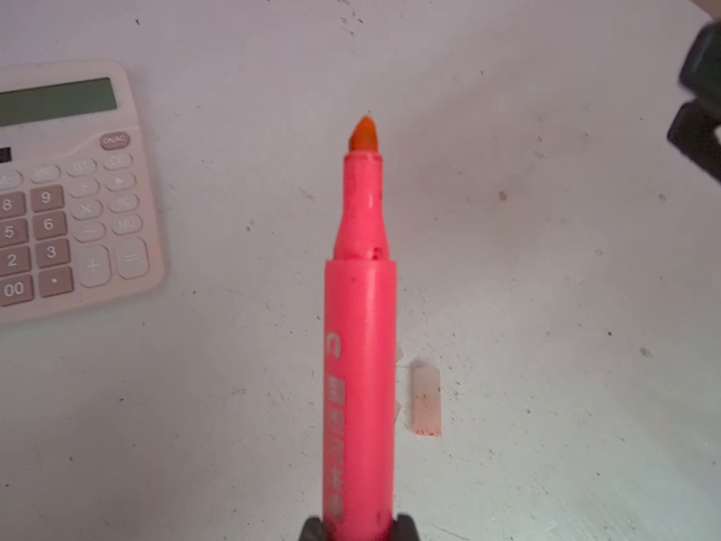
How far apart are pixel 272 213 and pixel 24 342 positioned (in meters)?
0.17

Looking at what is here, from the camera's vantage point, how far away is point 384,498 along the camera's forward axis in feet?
0.26

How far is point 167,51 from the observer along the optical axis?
1.149 ft

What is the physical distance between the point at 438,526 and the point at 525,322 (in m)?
0.13

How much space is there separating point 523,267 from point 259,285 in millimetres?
179

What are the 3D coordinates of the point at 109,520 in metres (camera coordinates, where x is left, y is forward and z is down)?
(0.130, 0.207, 0.121)

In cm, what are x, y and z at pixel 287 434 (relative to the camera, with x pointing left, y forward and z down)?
(4.2, 23.5, 8.8)

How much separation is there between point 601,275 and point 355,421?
0.28 metres

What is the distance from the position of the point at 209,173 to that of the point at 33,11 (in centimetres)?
21.3

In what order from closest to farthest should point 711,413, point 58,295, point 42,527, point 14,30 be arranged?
point 42,527, point 58,295, point 711,413, point 14,30

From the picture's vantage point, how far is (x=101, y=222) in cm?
25.9

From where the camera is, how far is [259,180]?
0.31m

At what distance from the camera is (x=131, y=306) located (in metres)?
0.26

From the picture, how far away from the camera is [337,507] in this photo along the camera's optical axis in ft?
0.26

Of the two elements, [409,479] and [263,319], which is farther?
[263,319]

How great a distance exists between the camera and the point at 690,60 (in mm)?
121

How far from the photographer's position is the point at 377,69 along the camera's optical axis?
36.4 centimetres

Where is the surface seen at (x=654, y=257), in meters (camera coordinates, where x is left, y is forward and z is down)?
(-0.210, 0.311, -0.007)

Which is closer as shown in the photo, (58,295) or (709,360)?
(58,295)

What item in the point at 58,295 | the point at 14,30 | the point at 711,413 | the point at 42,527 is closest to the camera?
the point at 42,527

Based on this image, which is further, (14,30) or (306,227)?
(14,30)

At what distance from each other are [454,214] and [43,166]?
10.54 inches

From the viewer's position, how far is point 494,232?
307 mm
